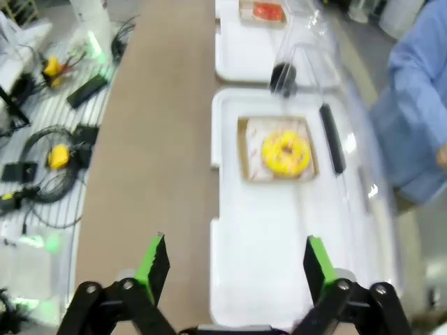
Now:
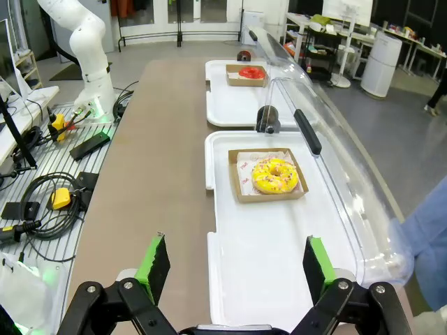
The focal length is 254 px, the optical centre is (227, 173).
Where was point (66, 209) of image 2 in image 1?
[65, 167]
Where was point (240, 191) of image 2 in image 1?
[248, 169]
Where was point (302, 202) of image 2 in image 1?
[312, 184]
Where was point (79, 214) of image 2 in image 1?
[79, 172]
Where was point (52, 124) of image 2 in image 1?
[44, 71]
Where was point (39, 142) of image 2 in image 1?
[32, 91]
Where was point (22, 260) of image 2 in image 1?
[24, 232]
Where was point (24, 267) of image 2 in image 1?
[26, 242]
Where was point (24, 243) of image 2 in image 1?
[25, 209]
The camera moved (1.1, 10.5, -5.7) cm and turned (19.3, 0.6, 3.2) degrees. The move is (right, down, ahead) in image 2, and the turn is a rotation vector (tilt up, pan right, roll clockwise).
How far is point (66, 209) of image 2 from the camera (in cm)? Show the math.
Same point in image 1: (65, 167)
Lens distortion: too large to triangulate
Depth: about 61.6 cm
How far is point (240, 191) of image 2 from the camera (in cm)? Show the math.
Same point in image 1: (248, 169)
Lens distortion: small
Without the rotation = (248, 169) rotated by (-19.3, -0.6, -3.2) degrees = (249, 256)
Disparity in y = 256 - 191 = 65 px
Pixels from centre = 256 - 173 = 83 px
Depth = (focal length * move down - pixels from centre * move ahead) / disparity = (254 * 10.5 - 83 * (-5.7)) / 65 = (2667 - (-473.1)) / 65 = 3140.1 / 65 = 48.3 cm
